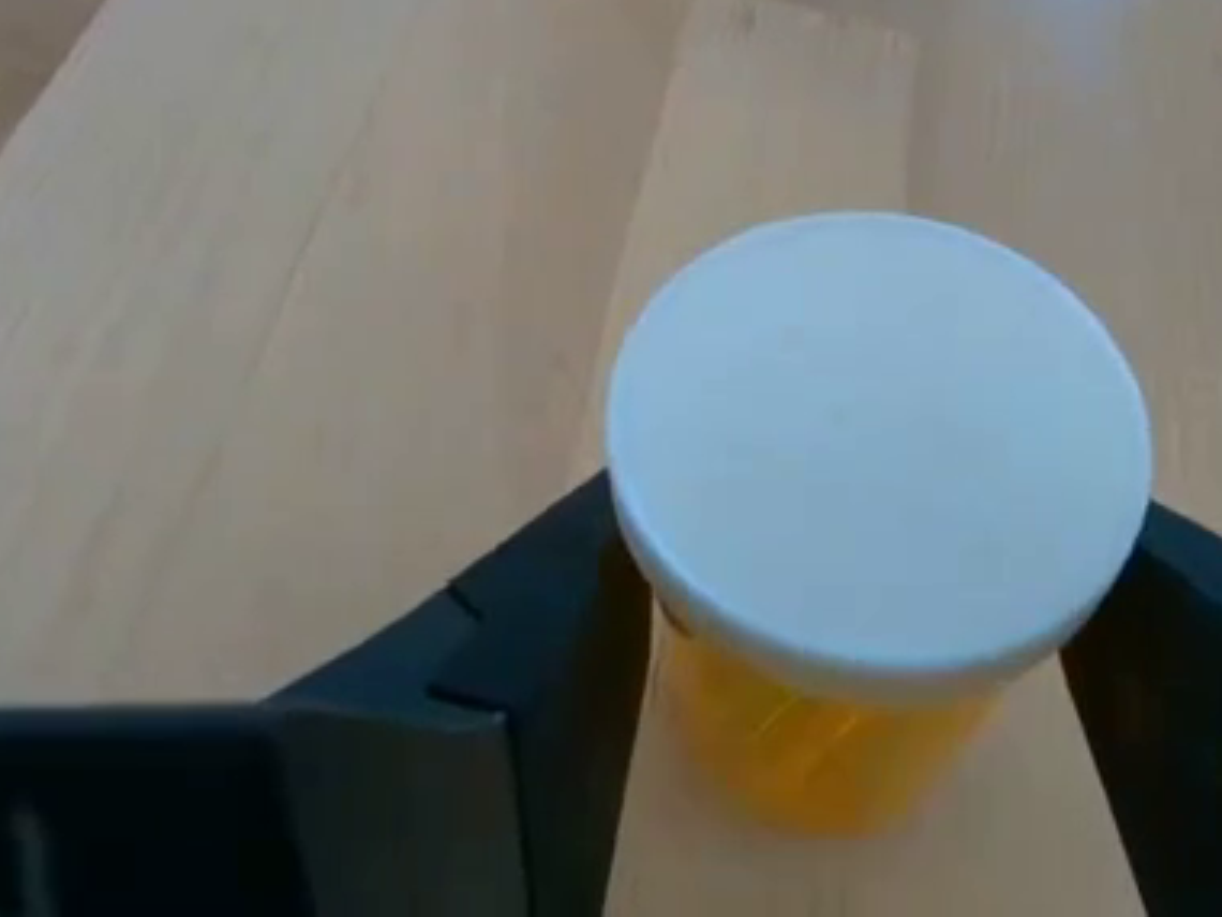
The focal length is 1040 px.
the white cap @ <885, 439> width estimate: 4 centimetres
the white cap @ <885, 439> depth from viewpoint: 8 centimetres
